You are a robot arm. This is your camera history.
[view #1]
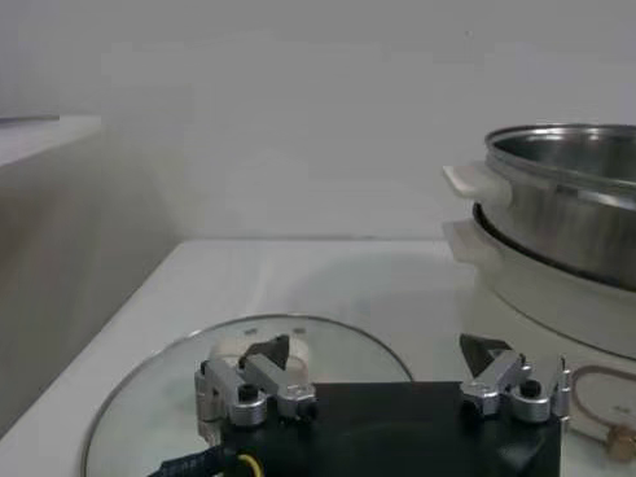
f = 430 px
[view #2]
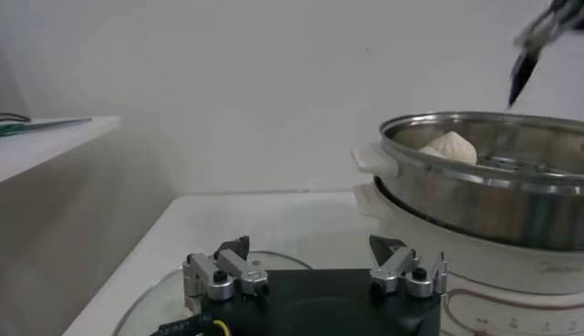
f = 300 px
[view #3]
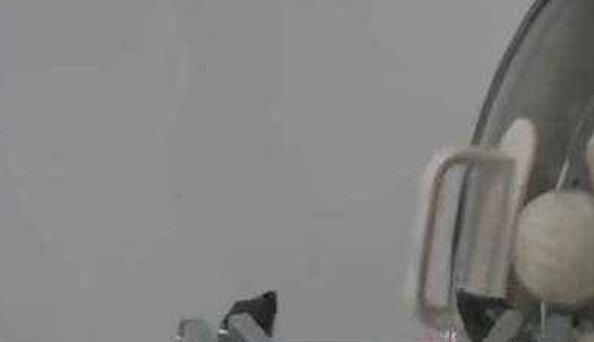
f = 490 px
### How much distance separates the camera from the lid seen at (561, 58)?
29.0 centimeters

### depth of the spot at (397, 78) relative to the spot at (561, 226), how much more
22.9 centimeters

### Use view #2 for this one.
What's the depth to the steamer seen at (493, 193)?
27.1 centimeters

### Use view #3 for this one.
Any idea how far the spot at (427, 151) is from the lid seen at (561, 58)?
24.3 centimeters

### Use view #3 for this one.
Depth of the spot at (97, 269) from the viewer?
57.1 centimeters

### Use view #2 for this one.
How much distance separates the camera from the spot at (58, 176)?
72.2 centimeters

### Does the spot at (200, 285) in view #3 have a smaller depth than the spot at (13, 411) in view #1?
yes

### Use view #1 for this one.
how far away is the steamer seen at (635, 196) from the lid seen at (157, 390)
42.7 centimeters

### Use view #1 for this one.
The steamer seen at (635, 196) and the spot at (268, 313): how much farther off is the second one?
28.4 centimeters

